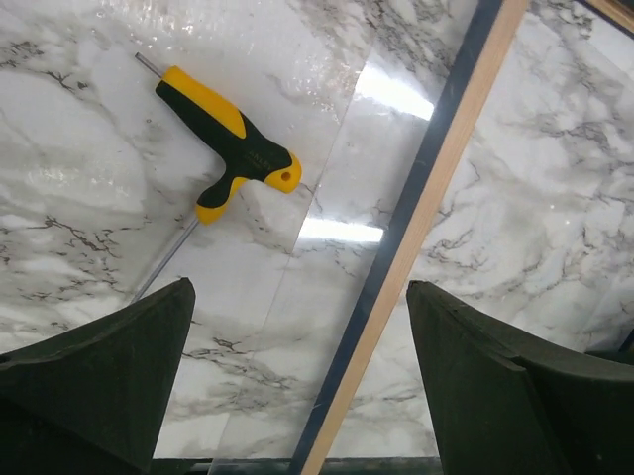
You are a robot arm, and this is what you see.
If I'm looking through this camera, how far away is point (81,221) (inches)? 7.4 in
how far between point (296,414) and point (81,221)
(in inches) 7.7 in
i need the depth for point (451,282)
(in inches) 11.0 in
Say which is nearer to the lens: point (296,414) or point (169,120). point (169,120)
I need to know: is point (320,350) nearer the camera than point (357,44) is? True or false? false
